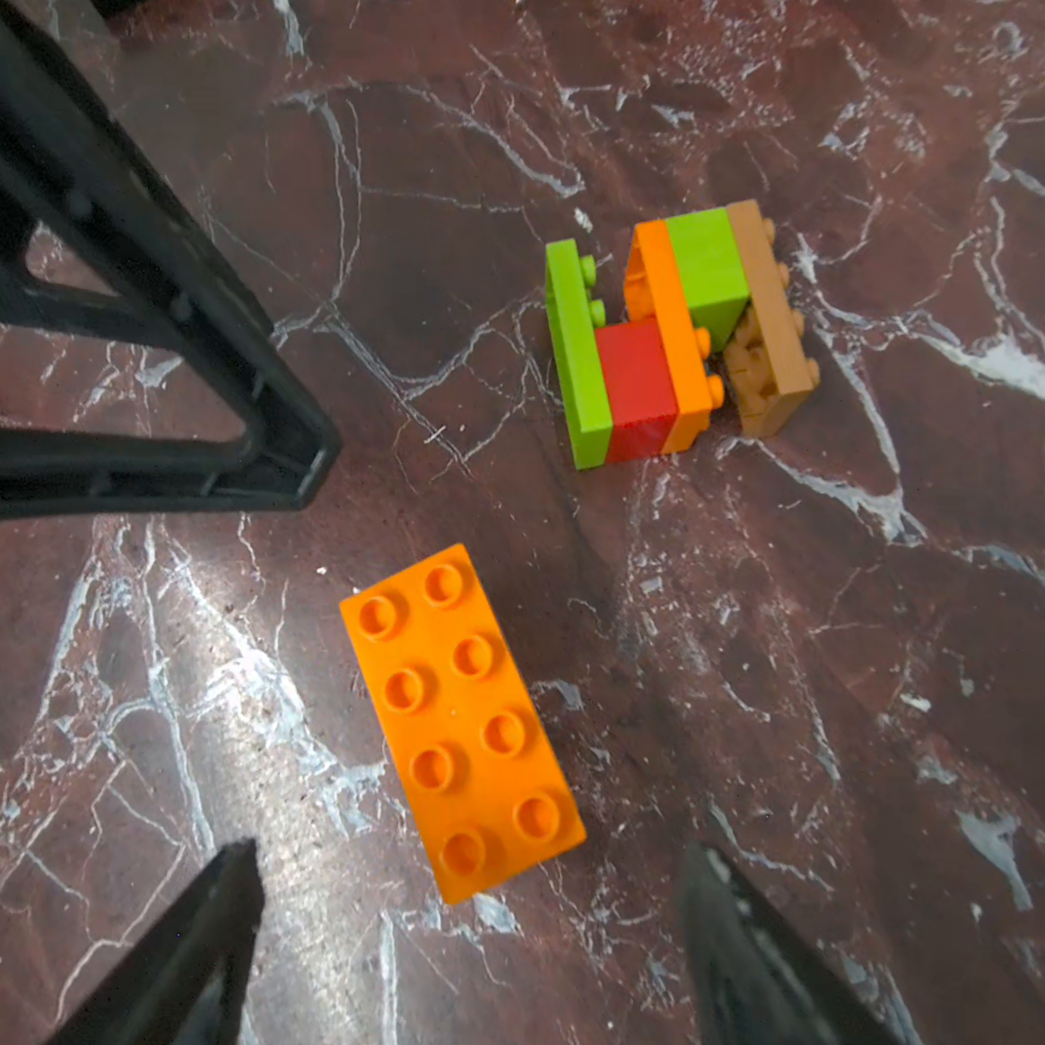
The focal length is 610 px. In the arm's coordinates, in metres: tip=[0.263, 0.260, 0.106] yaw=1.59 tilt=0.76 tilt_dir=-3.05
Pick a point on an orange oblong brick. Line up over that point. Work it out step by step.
Orange oblong brick: at (463, 730)
Going straight down, the gripper lands at: (476, 842)
Error right in the image ≈ -0.003 m
Error up in the image ≈ 0.020 m
Image right, in the arm's axes = (cos(yaw), sin(yaw)) = (cos(1.59), sin(1.59)) = (-0.019, 1.000)
Image up, in the arm's axes = (-sin(yaw), cos(yaw)) = (-1.000, -0.019)
Move = error right × image right + error up × image up = -0.003 × (-0.019, 1.000) + 0.020 × (-1.000, -0.019) = (-0.020, -0.003) m
New position = tip + move = (0.263, 0.260) + (-0.020, -0.003) = (0.243, 0.257) m
Distance to move = √((-0.020)² + (-0.003)²) = 0.02022 m
Lined up before moving (within 0.02 m)? 0.02022 ≥ 0.02, so no
